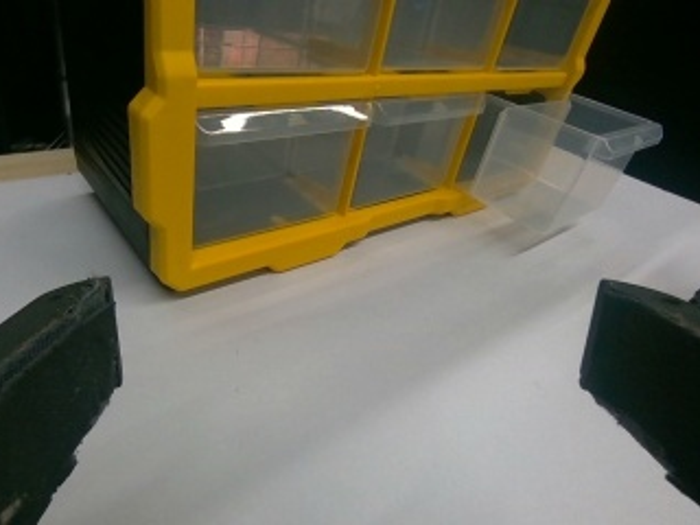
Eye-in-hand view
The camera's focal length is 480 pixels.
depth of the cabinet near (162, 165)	21 centimeters
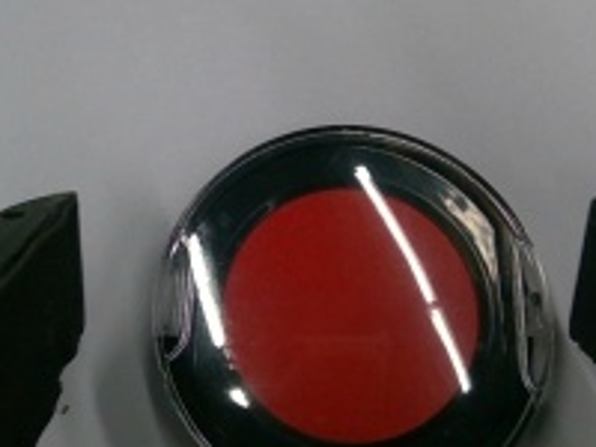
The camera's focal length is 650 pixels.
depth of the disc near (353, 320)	10 centimeters
